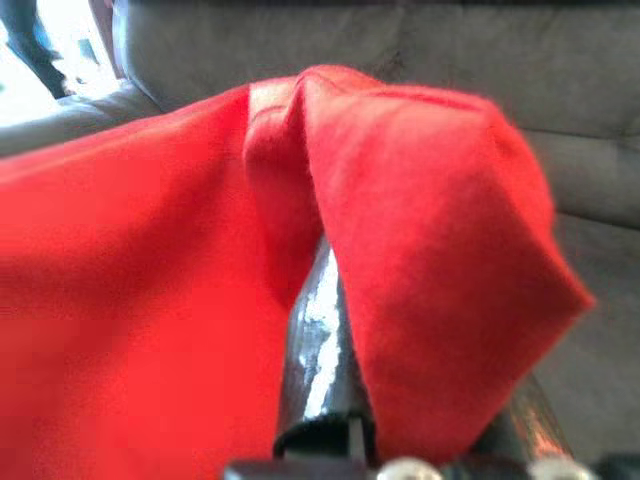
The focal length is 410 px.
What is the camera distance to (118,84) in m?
0.933

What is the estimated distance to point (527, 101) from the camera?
0.618 m

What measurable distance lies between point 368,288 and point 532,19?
702mm

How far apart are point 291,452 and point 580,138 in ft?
2.289

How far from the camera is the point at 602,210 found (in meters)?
0.610

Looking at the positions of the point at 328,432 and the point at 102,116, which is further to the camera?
the point at 102,116

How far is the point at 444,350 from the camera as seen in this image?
6.0cm

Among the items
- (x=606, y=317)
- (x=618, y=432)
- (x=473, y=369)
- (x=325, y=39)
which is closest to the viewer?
(x=473, y=369)

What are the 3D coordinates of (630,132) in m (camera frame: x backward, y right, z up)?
(-0.580, 0.452, 0.148)

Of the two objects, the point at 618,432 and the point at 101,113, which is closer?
the point at 618,432

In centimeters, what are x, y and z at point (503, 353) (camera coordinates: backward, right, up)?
(-6.0, 2.8, -1.8)

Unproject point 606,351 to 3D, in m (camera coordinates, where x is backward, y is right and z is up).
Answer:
(-0.398, 0.287, -0.117)

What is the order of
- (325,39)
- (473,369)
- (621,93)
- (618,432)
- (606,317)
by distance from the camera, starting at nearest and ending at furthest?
(473,369), (618,432), (606,317), (621,93), (325,39)

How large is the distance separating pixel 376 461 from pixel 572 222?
2.181 ft

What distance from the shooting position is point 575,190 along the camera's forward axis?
2.021 ft

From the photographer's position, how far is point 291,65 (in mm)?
766

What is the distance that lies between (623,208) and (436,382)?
69.8 cm

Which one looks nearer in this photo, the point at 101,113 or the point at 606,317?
the point at 606,317

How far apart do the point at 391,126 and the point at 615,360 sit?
17.60 inches

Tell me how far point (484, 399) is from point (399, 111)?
0.161ft

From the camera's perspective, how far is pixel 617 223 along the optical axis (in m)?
0.608

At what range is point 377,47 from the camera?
0.717m

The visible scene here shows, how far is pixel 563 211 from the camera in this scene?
0.629 metres
